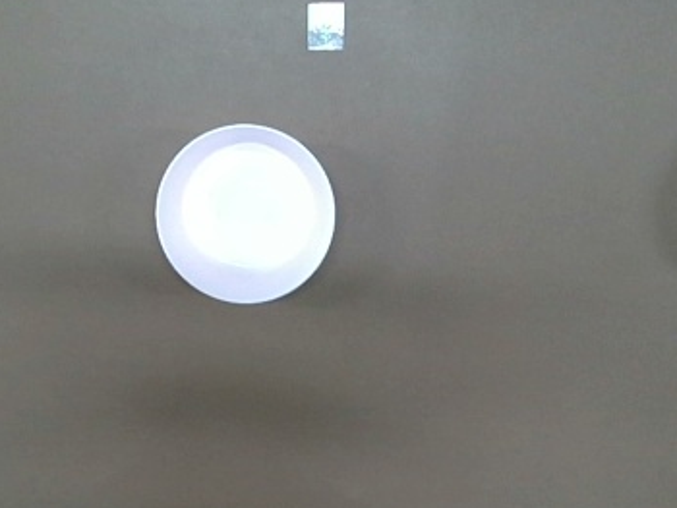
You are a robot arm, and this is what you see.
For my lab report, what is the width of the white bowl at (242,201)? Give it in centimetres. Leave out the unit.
12.3
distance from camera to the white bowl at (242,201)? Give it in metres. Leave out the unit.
0.531
